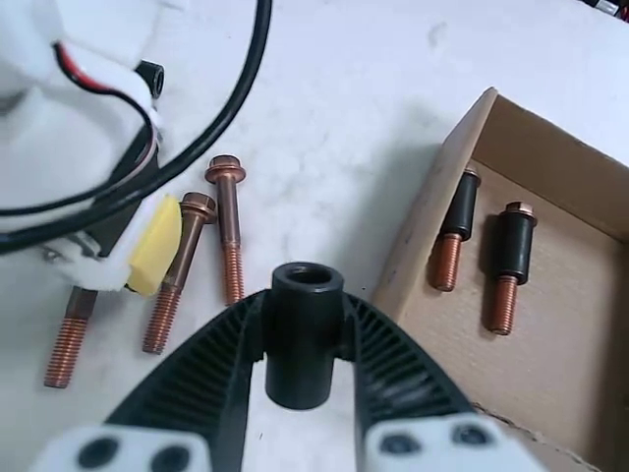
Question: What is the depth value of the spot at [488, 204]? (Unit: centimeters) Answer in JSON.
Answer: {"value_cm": 26.5}

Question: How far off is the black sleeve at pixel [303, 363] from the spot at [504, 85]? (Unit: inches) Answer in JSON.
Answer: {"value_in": 10.5}

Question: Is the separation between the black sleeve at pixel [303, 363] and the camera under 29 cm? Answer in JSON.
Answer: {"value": true}

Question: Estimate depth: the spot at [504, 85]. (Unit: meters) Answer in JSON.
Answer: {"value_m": 0.307}

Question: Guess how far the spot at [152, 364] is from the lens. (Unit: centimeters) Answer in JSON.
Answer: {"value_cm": 19.4}

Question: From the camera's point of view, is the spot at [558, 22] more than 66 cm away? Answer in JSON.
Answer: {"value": false}

